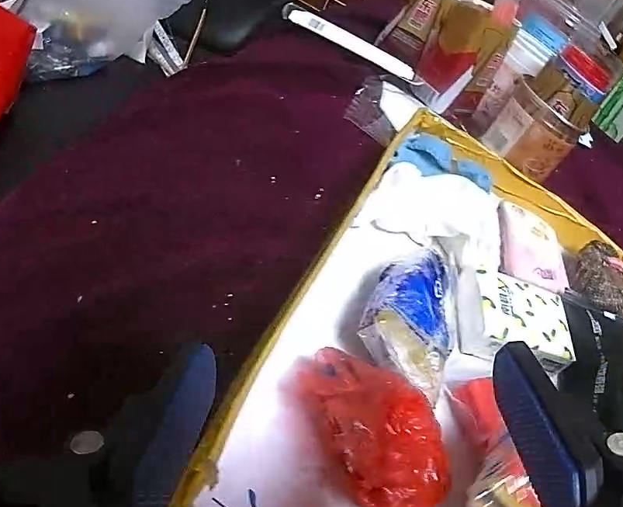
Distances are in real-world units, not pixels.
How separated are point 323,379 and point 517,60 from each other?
0.392 m

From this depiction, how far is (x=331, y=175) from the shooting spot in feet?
0.969

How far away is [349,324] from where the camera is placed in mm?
220

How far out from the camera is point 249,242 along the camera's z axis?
0.231 meters

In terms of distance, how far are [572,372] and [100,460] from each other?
25.3 cm

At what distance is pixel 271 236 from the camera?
0.240 meters

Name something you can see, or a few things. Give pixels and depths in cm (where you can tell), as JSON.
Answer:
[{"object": "crumpled red plastic bag", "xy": [382, 438], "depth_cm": 15.3}, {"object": "yellow-rimmed tray", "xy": [285, 329]}]

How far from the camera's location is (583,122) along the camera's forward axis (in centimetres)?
36.5

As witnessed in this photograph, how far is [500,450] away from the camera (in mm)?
176

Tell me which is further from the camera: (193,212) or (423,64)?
(423,64)

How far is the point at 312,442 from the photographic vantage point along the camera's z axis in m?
0.176

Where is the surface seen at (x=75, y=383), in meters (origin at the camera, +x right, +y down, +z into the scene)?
(-0.084, 0.047, 0.151)

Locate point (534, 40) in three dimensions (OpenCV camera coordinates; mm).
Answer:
(248, -238, 455)

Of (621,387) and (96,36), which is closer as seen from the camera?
(621,387)

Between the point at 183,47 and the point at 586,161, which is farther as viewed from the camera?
the point at 183,47

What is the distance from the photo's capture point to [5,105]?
0.550 metres

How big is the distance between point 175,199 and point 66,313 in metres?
0.083

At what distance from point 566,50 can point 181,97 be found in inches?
12.78
